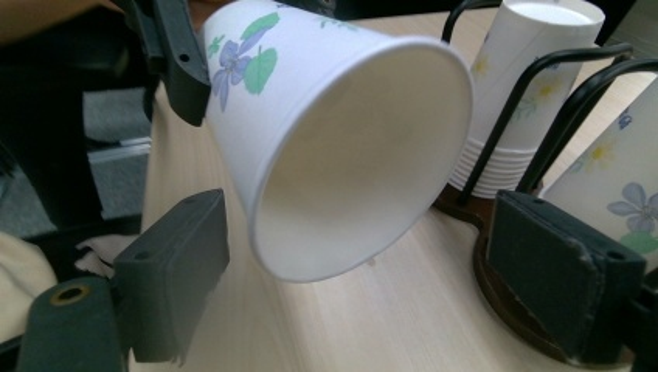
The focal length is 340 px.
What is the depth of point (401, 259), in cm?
23.1
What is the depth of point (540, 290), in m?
0.086
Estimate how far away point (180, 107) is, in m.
0.095
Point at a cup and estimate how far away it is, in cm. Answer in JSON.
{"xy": [342, 101], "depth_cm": 11.6}
